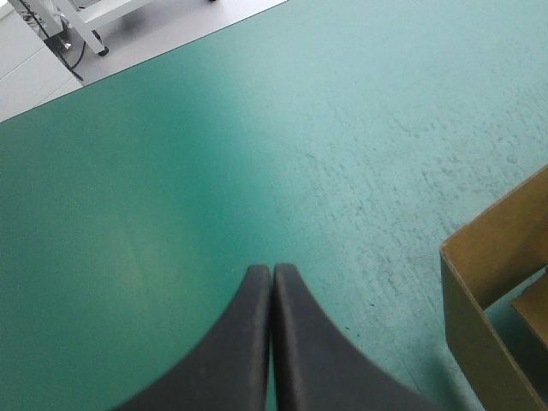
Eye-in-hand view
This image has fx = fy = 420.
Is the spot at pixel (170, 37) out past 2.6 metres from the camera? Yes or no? no
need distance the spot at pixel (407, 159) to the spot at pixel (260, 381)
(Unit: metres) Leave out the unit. 0.401
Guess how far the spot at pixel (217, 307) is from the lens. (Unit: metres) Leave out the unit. 0.409
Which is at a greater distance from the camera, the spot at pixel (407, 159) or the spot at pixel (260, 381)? spot at pixel (407, 159)
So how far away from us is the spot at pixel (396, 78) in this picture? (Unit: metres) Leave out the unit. 0.490
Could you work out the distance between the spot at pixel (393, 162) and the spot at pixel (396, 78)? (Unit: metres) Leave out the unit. 0.113
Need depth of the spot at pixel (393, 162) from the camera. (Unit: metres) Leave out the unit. 0.439
